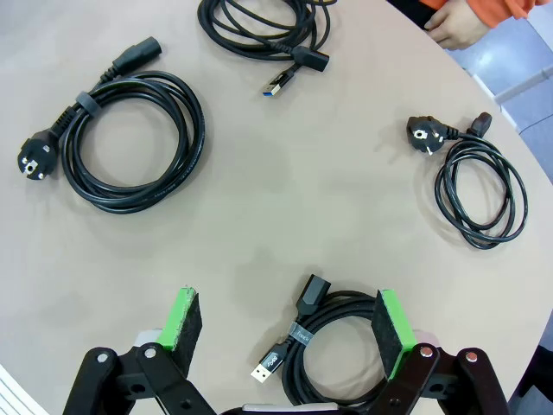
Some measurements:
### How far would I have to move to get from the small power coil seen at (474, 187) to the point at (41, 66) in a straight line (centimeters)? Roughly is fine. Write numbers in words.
forty-nine centimetres

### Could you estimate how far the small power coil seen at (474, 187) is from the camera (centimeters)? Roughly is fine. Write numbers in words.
thirty centimetres

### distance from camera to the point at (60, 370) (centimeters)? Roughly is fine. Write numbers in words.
twenty-one centimetres

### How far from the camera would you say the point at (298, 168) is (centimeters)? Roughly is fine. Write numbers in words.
twenty-seven centimetres

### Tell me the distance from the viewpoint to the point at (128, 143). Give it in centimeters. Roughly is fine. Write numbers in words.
twenty-four centimetres

